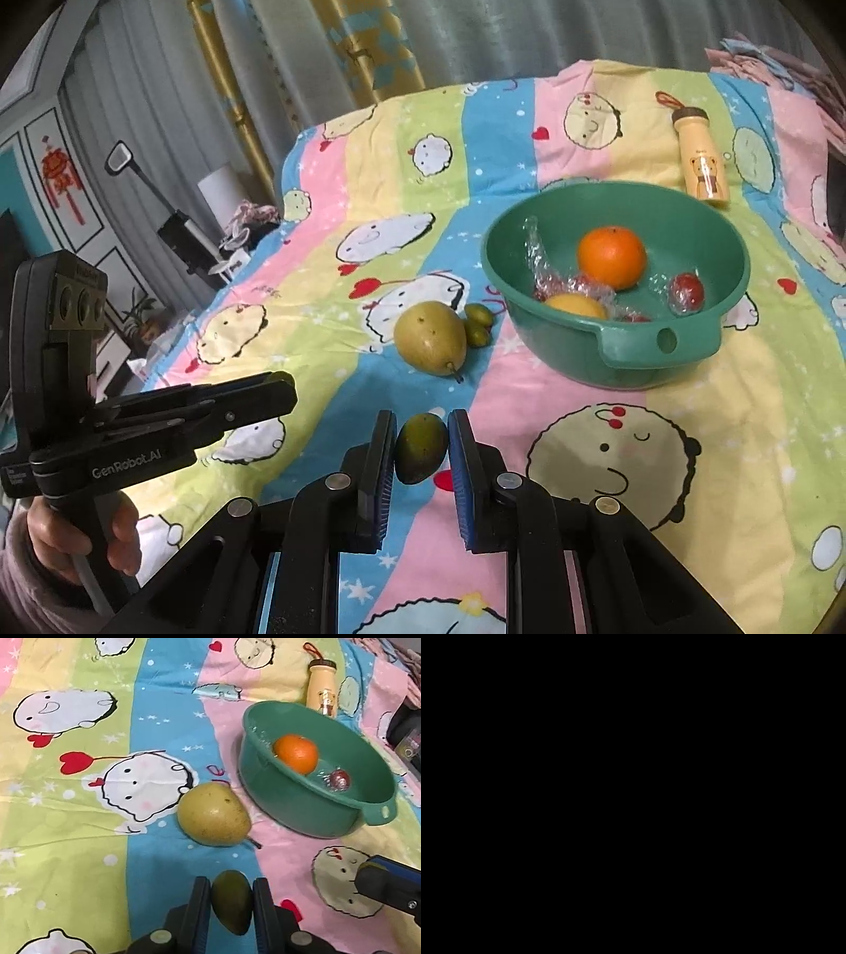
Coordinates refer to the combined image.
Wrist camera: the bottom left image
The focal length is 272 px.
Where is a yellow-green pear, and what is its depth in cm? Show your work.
Pixel: (214, 819)
Endpoints: (193, 788), (233, 845)
Apparent size = sqrt((233 - 193)^2 + (845 - 788)^2) = 70 px
Actual size ≈ 5.9 cm
Distance from the camera = focal length * actual size / apparent size = 272 * 5.9 / 70 = 22.9 cm
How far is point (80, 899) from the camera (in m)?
0.175
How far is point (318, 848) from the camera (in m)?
0.290
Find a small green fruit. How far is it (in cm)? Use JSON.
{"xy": [232, 905], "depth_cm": 11.3}
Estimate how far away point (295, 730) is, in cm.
38.4
